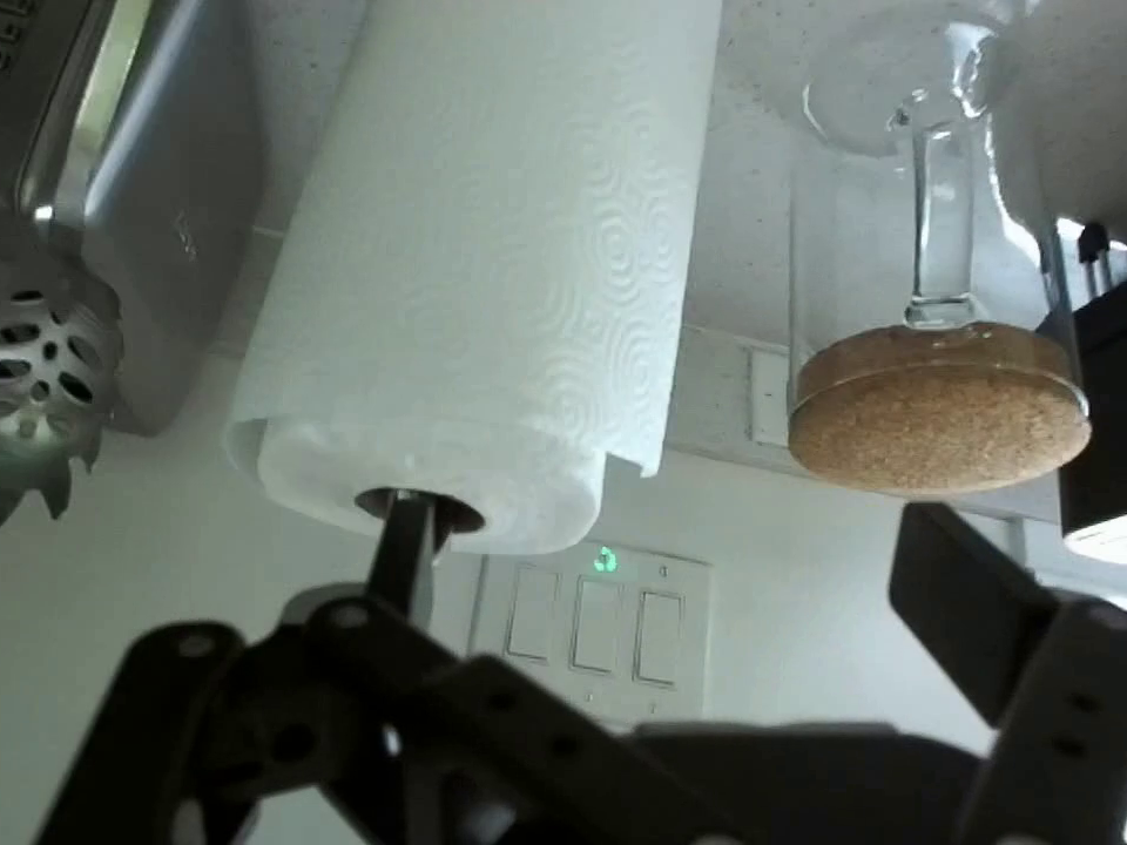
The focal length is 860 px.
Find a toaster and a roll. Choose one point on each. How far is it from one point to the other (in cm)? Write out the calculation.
Toaster: at (183, 223), depth ≈ 43.8 cm
Roll: at (490, 258), depth ≈ 24.3 cm
Difference across the image ≈ 16.7 cm
Depth difference = 43.8 - 24.3 = 19.5 cm
Straight-line distance = √(difference across the image² + depth difference²) = √(16.7² + 19.5²) = 25.7 cm
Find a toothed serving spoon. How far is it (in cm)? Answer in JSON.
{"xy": [13, 405], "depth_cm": 28.7}
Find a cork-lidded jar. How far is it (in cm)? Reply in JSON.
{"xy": [936, 410], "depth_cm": 33.7}
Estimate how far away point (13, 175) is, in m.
0.319
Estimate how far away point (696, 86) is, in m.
0.298
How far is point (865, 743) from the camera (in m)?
0.094
